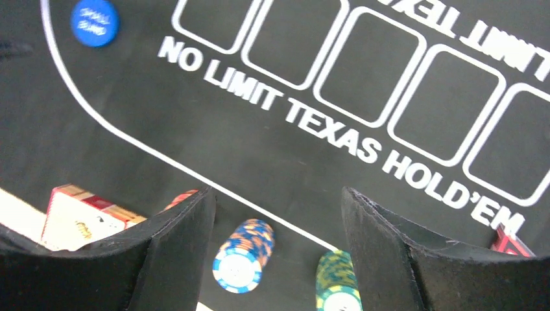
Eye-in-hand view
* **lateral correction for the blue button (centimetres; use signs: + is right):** -18.9
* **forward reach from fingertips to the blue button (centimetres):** 21.8
